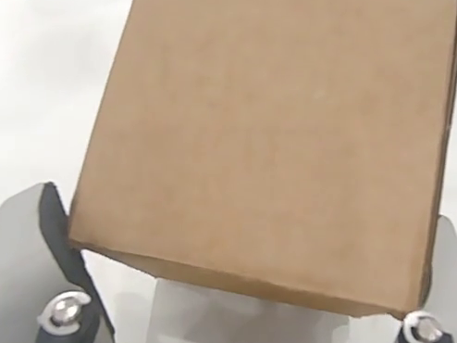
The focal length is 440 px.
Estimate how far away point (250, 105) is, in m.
0.106
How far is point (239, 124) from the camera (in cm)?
10.4
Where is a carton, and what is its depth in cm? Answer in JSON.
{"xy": [271, 127], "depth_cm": 10.4}
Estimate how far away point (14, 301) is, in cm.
8.8
